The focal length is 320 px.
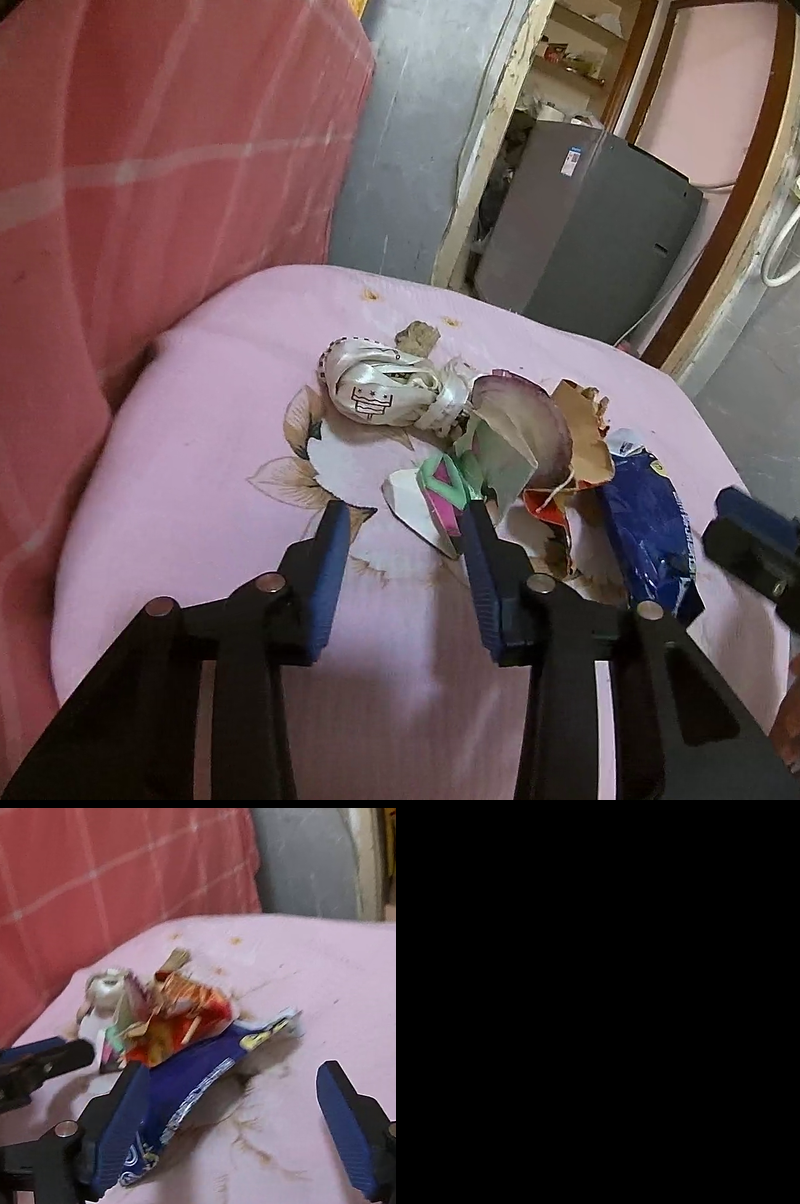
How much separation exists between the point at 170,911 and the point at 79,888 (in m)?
0.16

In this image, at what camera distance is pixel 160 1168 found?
0.14 metres

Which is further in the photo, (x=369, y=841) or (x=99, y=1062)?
(x=369, y=841)

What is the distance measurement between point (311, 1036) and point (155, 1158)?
0.12m

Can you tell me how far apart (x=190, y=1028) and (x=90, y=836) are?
0.26 m

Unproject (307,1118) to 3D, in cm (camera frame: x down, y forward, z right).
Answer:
(5.3, 13.8, 5.0)

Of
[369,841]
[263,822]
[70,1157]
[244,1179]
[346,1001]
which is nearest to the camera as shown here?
[70,1157]

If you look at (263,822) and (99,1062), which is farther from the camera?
(263,822)

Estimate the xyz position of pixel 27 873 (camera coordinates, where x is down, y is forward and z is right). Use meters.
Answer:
(-0.125, 0.264, -0.171)

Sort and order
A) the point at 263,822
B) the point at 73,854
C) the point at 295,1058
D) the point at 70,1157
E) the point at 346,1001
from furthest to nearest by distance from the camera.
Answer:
the point at 263,822 > the point at 73,854 > the point at 346,1001 > the point at 295,1058 > the point at 70,1157

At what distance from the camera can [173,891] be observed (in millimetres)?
451

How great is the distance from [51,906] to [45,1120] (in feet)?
0.72

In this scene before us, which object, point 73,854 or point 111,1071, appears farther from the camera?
point 73,854

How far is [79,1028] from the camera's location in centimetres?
25.7

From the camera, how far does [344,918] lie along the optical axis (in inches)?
26.23

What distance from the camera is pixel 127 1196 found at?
5.23 inches

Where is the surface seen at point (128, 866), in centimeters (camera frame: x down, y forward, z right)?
(-17.2, 37.0, -9.0)

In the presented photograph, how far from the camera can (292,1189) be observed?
0.11 m

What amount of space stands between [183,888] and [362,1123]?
44.9 centimetres

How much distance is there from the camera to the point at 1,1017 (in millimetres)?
281

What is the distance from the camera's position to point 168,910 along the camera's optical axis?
1.500 ft

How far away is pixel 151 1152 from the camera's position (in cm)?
13.0

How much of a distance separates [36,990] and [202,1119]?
257 mm
